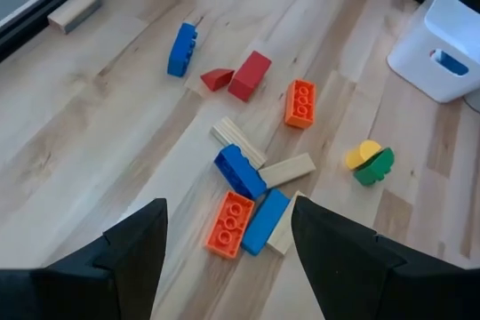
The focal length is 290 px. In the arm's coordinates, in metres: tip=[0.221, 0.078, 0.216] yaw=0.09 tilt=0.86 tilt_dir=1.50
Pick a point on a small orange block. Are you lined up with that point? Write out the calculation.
Small orange block: pixel (237, 205)
Going straight down, the gripper lands at: (174, 280)
Gap right in the image ≈ 0.063 m
Gap up in the image ≈ 0.076 m
Image right, in the arm's axes = (cos(yaw), sin(yaw)) = (cos(0.09), sin(0.09)) = (0.996, 0.090)
Image up, in the arm's axes = (-sin(yaw), cos(yaw)) = (-0.090, 0.996)
Move = gap right × image right + gap up × image up = 0.063 × (0.996, 0.090) + 0.076 × (-0.090, 0.996) = (0.056, 0.081) m
Target = tip + move = (0.221, 0.078) + (0.056, 0.081) = (0.277, 0.159) m
Distance to move = √(0.056² + 0.081²) = 0.098 m
Lined up (within 0.02 m)? 0.098 ≥ 0.02, so no
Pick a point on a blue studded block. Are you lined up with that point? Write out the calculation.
Blue studded block: pixel (241, 174)
Going straight down, the gripper lands at: (174, 280)
Gap right in the image ≈ 0.064 m
Gap up in the image ≈ 0.106 m
Image right, in the arm's axes = (cos(yaw), sin(yaw)) = (cos(0.09), sin(0.09)) = (0.996, 0.090)
Image up, in the arm's axes = (-sin(yaw), cos(yaw)) = (-0.090, 0.996)
Move = gap right × image right + gap up × image up = 0.064 × (0.996, 0.090) + 0.106 × (-0.090, 0.996) = (0.054, 0.111) m
Target = tip + move = (0.221, 0.078) + (0.054, 0.111) = (0.275, 0.189) m
Distance to move = √(0.054² + 0.111²) = 0.123 m
Lined up (within 0.02 m)? 0.123 ≥ 0.02, so no
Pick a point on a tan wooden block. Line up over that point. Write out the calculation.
Tan wooden block: pixel (228, 133)
Going straight down, the gripper lands at: (174, 280)
Gap right in the image ≈ 0.054 m
Gap up in the image ≈ 0.167 m
Image right, in the arm's axes = (cos(yaw), sin(yaw)) = (cos(0.09), sin(0.09)) = (0.996, 0.090)
Image up, in the arm's axes = (-sin(yaw), cos(yaw)) = (-0.090, 0.996)
Move = gap right × image right + gap up × image up = 0.054 × (0.996, 0.090) + 0.167 × (-0.090, 0.996) = (0.039, 0.171) m
Target = tip + move = (0.221, 0.078) + (0.039, 0.171) = (0.260, 0.249) m
Distance to move = √(0.039² + 0.171²) = 0.175 m
Lined up to begin with (within 0.02 m)? 0.175 ≥ 0.02, so no
